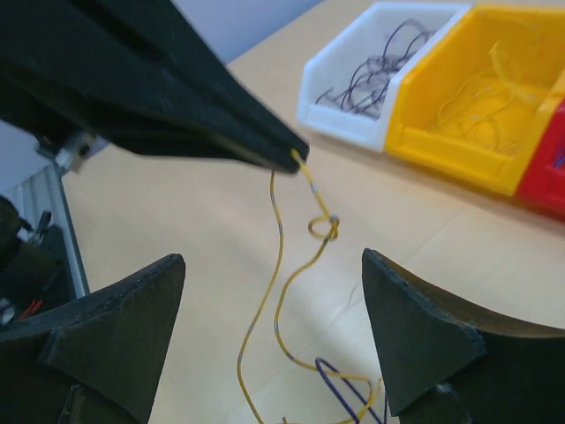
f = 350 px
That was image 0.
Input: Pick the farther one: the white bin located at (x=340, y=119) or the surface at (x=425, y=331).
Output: The white bin located at (x=340, y=119).
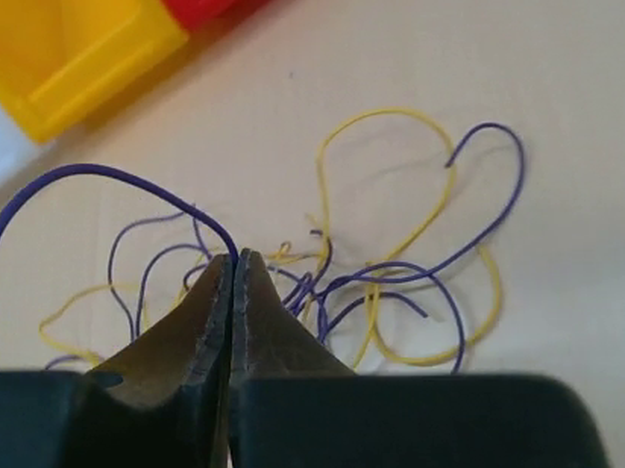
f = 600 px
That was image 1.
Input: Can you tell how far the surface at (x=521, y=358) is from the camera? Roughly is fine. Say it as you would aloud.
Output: Twenty-two centimetres.
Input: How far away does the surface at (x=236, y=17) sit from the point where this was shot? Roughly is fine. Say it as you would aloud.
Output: Thirty-four centimetres.
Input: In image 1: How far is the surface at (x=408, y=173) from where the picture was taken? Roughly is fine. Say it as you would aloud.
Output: Twenty-six centimetres.
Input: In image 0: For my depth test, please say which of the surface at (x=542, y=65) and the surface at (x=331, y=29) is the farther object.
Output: The surface at (x=331, y=29).
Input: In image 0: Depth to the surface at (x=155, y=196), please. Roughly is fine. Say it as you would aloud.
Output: Forty-six centimetres.
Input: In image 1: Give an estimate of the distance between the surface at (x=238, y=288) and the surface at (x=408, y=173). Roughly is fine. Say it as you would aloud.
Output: Sixteen centimetres.
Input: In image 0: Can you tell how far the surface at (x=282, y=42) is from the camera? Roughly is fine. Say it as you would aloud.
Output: Sixty-two centimetres.
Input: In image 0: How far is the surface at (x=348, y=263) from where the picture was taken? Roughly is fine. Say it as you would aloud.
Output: Thirty-one centimetres.
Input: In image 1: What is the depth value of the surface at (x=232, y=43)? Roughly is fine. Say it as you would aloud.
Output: Thirty-three centimetres.
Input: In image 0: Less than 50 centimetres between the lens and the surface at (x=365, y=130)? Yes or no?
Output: Yes.
